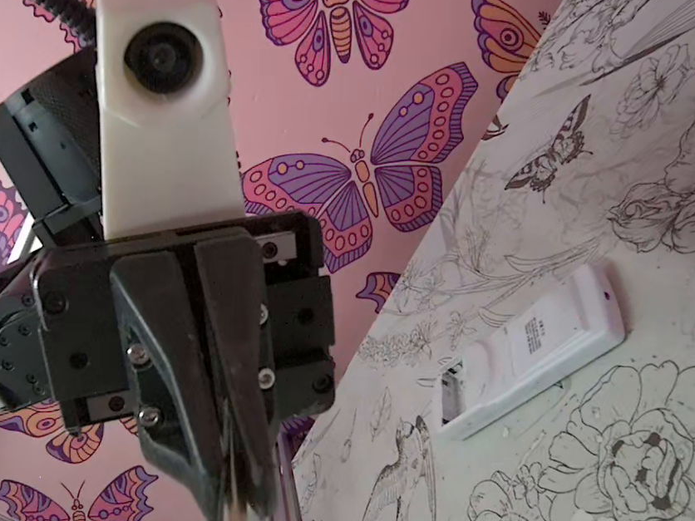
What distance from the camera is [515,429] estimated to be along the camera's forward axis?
38.6cm

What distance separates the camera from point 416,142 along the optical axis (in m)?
0.683

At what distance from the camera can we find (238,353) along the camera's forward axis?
0.459 ft

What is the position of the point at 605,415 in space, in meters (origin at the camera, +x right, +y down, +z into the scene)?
(0.133, 0.078, 0.334)

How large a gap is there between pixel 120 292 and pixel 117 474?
0.648m

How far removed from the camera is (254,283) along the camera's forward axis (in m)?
0.162

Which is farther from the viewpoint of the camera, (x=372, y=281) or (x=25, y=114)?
(x=372, y=281)

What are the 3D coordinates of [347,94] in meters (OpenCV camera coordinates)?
(-0.007, -0.177, 0.653)

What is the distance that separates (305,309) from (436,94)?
0.519 m

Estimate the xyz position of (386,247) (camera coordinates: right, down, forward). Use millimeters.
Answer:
(39, -15, 704)

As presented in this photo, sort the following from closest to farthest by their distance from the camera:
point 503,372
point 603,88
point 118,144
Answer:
point 118,144, point 503,372, point 603,88

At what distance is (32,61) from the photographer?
573 millimetres

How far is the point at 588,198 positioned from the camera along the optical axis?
1.415 ft

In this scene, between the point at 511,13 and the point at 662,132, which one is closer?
the point at 662,132

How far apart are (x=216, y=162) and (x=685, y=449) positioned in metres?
0.248

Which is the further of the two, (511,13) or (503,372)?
(511,13)

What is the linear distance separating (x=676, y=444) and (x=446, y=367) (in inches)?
6.93

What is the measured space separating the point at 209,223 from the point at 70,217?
0.318 ft

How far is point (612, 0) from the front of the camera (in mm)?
526

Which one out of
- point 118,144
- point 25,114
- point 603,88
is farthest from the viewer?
point 603,88

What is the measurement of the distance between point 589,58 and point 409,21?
20.9cm

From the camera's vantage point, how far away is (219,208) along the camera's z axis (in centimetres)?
18.7

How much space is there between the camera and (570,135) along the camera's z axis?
0.488 m
